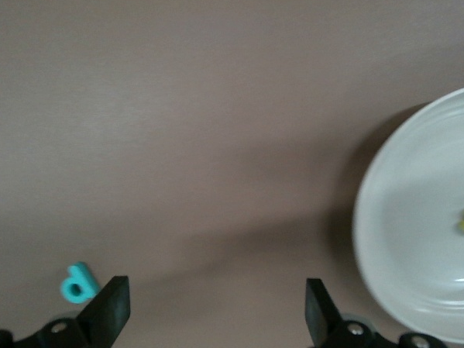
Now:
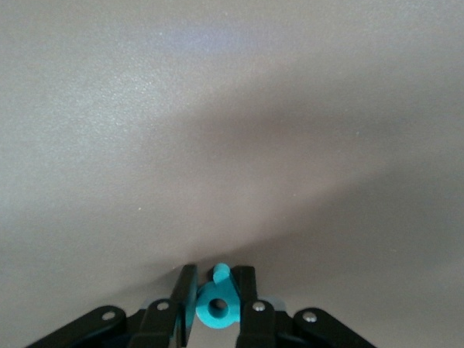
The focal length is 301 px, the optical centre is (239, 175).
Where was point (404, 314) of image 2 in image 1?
[192, 311]
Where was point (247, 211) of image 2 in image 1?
[94, 234]
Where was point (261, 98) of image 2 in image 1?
[103, 170]
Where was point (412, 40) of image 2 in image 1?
[190, 147]
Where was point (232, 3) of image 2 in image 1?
[88, 116]
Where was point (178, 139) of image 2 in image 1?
[55, 188]
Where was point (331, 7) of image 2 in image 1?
[143, 124]
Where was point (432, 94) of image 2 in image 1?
[203, 178]
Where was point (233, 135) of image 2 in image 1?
[87, 189]
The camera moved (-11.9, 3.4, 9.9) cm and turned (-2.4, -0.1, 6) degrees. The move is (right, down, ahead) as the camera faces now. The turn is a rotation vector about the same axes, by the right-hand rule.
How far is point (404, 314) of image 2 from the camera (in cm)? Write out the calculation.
Match in image 1: (192, 311)
Lens distortion: small
Corrected for the turn = (192, 311) rotated by (2.4, 0.1, -6) degrees = (207, 300)
Shift in x = 207 - 404 = -197 px
Pixels from centre = 207 - 239 = -32 px
Depth = (focal length * move right - pixels from centre * move ahead) / shift = (301 * (-11.9) - (-32) * 9.9) / (-197) = (-3581.9 - (-316.8)) / (-197) = -3265.1 / (-197) = 16.6 cm
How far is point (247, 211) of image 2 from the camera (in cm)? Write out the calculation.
Match in image 1: (94, 234)
Lens distortion: small
Corrected for the turn = (94, 234) rotated by (2.4, 0.1, -6) degrees = (102, 236)
Shift in x = 102 - 247 = -145 px
Pixels from centre = 102 - 239 = -137 px
Depth = (focal length * move right - pixels from centre * move ahead) / shift = (301 * (-11.9) - (-137) * 9.9) / (-145) = (-3581.9 - (-1356.3)) / (-145) = -2225.6 / (-145) = 15.3 cm
